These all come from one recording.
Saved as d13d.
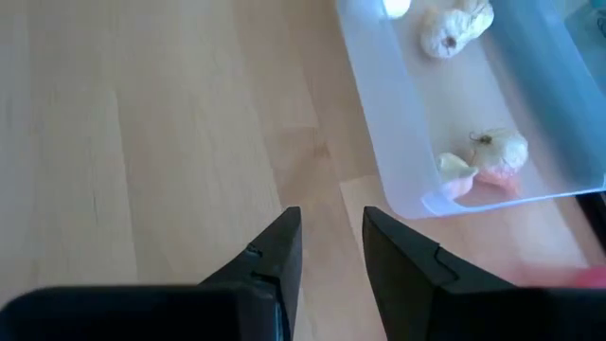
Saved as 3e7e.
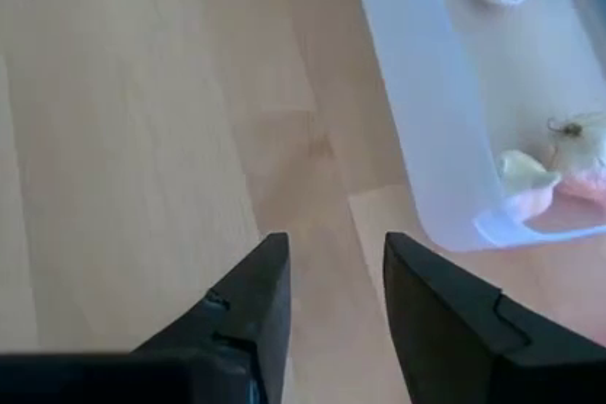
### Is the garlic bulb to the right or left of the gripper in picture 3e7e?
right

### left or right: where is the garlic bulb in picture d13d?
right

